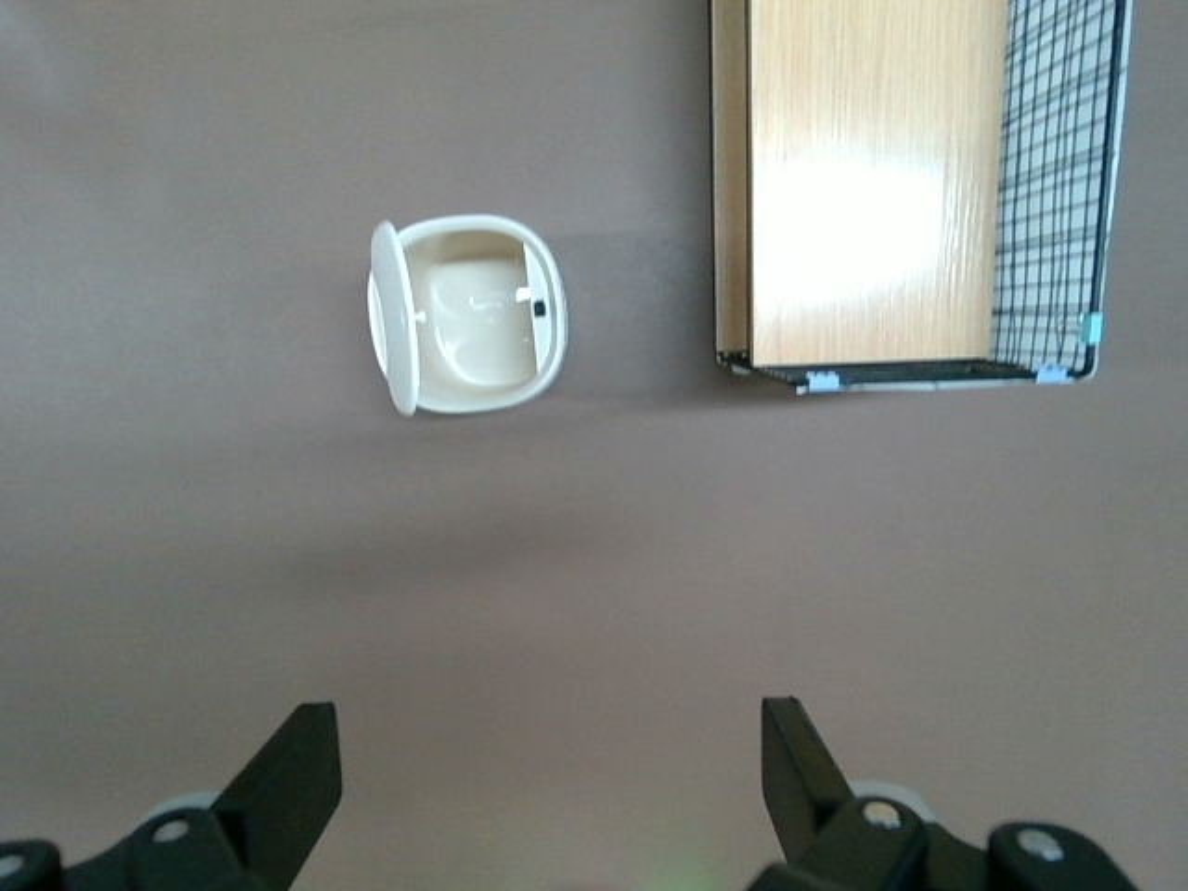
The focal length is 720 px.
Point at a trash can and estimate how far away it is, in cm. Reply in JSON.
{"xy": [474, 310], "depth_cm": 60.1}
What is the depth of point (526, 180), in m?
0.588
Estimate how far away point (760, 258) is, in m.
0.442
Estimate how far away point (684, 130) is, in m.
0.579
